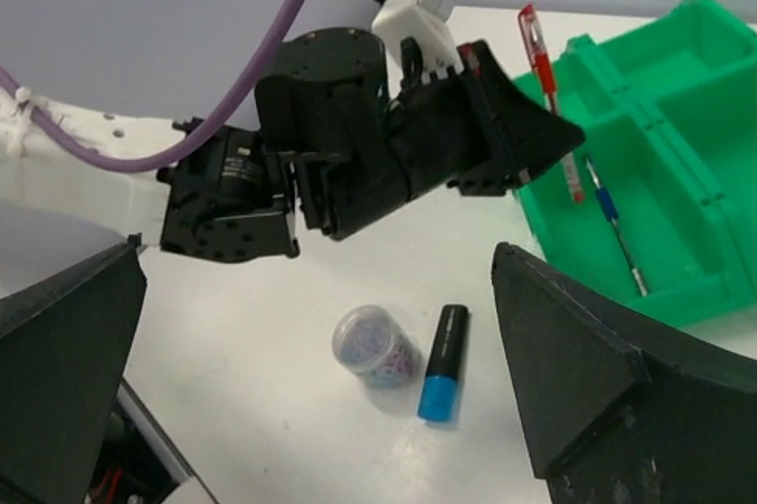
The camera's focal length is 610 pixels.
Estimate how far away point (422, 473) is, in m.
0.458
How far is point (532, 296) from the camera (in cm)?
11.8
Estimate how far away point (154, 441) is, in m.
0.585
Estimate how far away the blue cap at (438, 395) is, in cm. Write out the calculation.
Actual size: about 3.4 cm
Opposite edges: (433, 420), (442, 376)
Apparent size = sqrt((442 - 433)^2 + (420 - 376)^2) = 45 px
Distance = focal length * actual size / apparent size = 610 * 3.4 / 45 = 46.1 cm
